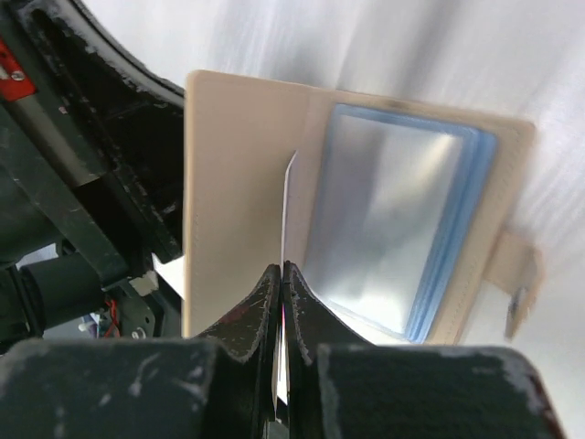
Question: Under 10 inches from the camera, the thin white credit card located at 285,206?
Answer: Yes

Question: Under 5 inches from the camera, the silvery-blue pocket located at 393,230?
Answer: No

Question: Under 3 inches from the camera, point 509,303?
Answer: No

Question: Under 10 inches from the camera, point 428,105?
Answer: Yes

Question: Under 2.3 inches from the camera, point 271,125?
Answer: No

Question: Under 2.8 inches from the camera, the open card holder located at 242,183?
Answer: No

